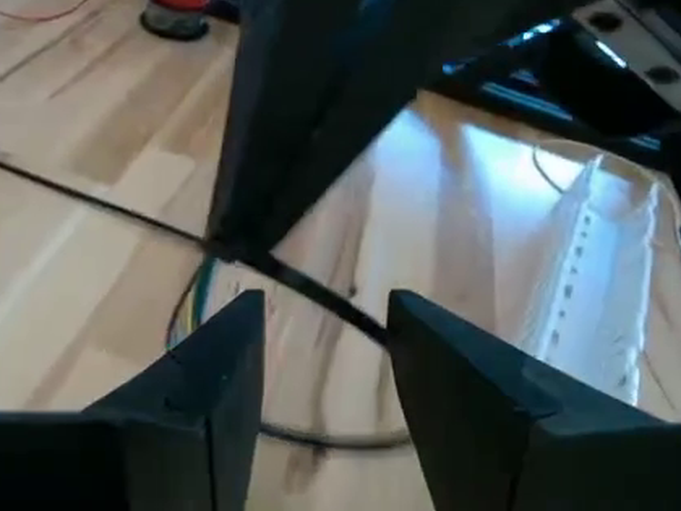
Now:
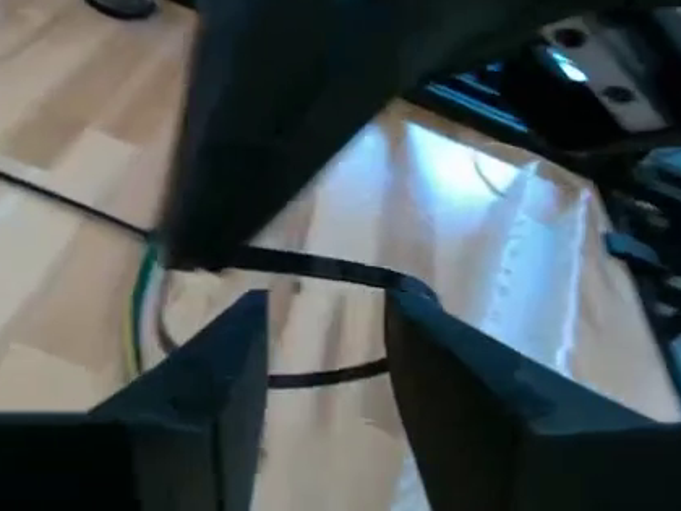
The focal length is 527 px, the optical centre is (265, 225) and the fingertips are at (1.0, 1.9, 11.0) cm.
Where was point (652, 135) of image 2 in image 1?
out of view
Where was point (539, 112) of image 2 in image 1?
[582, 100]
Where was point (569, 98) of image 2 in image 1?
[615, 83]
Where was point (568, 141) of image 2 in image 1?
[615, 128]
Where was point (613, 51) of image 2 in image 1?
[653, 31]
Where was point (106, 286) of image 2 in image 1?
[170, 292]
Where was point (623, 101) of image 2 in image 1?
[668, 81]
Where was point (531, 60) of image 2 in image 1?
[571, 49]
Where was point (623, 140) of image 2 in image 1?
[672, 121]
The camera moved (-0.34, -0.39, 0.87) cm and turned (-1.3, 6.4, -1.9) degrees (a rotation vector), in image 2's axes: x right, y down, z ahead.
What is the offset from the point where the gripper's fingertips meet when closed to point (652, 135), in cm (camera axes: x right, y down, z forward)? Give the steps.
Match in image 1: out of view, so can't triangulate
Estimated depth ≈ 12.9 cm
Right of the camera = (x - centre x) * depth / focal length = (652 - 265) * 12.9 / 527 = 9.5 cm
Down from the camera = (y - centre y) * depth / focal length = (135 - 225) * 12.9 / 527 = -2.2 cm
Offset = (right, down, depth) - fingertips = (9.5, -2.2, 12.9) - (1.0, 1.9, 11.0) = (8.5, -4.1, 1.9) cm
Between the fingers? no
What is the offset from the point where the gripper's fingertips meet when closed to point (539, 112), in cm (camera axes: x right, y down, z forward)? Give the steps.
Match in image 1: (582, 100)
Lens distortion: small
With the camera's turn undone = (582, 100) rotated by (1.3, -6.4, 1.9) degrees = (512, 104)
Shift in x = 512 - 539 = -27 px
Pixels from centre = 512 - 265 = 247 px
Depth = (focal length * move right - pixels from centre * move ahead) / shift = (527 * (-0.34) - 247 * 0.87) / (-27) = (-179.18 - 214.89) / (-27) = -394.07 / (-27) = 14.6 cm
Right of the camera = (x - centre x) * depth / focal length = (539 - 265) * 14.6 / 527 = 7.6 cm
Down from the camera = (y - centre y) * depth / focal length = (112 - 225) * 14.6 / 527 = -3.1 cm
Offset = (right, down, depth) - fingertips = (7.6, -3.1, 14.6) - (1.0, 1.9, 11.0) = (6.6, -5.0, 3.6) cm
Between the fingers? no
